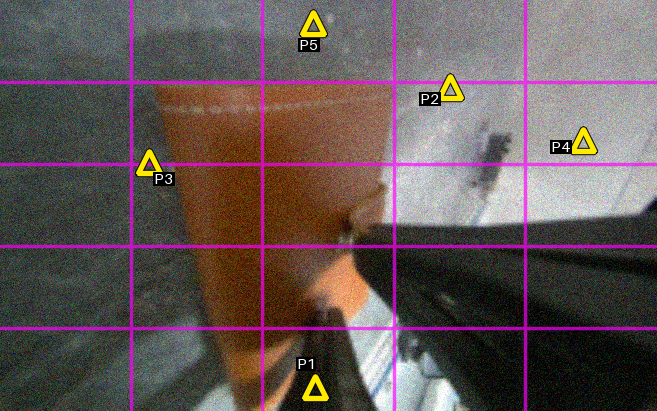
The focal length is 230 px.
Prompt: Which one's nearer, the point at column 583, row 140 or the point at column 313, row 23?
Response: point at column 313, row 23

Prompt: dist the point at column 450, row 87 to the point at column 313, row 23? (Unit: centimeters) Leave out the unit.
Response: 14.5

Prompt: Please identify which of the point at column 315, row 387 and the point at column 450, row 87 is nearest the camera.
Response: point at column 315, row 387

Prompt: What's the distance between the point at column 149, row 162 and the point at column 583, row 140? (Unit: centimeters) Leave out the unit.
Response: 58.3

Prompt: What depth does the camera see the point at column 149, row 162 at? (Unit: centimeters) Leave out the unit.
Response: 5.2

